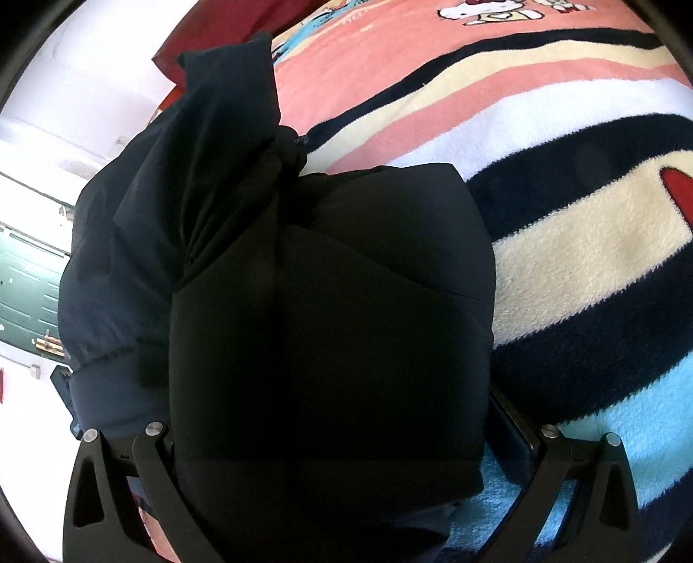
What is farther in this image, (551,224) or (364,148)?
(364,148)

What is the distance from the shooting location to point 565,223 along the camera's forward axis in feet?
0.278

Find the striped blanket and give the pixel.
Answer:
[585, 268]

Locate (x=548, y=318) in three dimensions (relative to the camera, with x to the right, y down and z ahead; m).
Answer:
(0.075, 0.009, 0.082)

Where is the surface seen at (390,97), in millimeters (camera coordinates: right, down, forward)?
(35, -180, 195)

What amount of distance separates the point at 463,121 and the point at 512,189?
0.228 feet

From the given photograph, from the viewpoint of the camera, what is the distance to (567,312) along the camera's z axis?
0.077 metres

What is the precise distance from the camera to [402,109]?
17.9 centimetres

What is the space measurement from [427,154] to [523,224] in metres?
0.081

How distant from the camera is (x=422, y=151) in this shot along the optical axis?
5.98 inches

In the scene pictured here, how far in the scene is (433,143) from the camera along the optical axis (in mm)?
148

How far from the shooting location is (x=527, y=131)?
0.345 ft

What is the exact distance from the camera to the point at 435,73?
171mm

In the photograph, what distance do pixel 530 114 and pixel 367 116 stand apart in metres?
0.145

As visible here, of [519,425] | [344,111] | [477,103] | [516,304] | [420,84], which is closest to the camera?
[519,425]

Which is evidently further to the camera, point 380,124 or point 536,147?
point 380,124

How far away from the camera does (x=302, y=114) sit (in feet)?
0.924

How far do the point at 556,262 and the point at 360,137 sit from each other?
18.1 cm
